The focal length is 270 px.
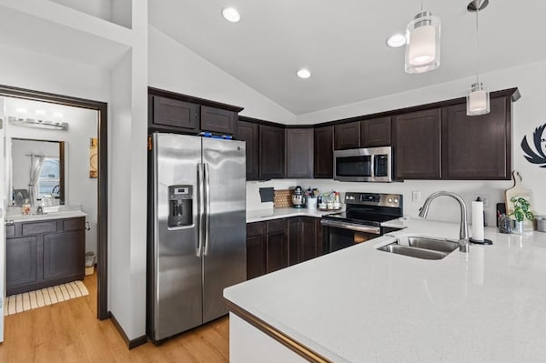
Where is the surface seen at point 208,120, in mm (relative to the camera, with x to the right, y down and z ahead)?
(-671, -637, 2838)

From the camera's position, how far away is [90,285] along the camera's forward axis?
345cm

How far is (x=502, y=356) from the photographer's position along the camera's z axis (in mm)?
705

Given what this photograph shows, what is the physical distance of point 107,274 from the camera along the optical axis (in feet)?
8.77

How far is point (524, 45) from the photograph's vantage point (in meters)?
2.29

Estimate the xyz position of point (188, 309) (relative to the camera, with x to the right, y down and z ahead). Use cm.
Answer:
(-75, 113, 240)

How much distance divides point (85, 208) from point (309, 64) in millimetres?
3663

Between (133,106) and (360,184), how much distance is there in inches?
110

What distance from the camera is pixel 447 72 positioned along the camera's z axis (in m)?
2.74

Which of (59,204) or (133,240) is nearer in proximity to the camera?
(133,240)

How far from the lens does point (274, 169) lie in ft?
12.2

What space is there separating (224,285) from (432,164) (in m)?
2.39

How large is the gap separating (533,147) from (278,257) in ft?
8.93

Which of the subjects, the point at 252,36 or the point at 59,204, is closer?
the point at 252,36

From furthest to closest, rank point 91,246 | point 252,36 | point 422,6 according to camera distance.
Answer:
point 91,246 → point 252,36 → point 422,6

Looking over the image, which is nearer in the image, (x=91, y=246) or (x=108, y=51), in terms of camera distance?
(x=108, y=51)

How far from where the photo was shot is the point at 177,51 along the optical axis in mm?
3154

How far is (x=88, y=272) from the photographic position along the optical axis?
3.77 metres

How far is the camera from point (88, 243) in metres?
3.96

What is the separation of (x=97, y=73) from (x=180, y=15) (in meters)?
0.99

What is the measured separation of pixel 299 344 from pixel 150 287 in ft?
6.25

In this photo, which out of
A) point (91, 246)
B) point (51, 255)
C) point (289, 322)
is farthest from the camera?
point (91, 246)

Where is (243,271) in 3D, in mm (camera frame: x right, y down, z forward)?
(-309, 938, 2835)
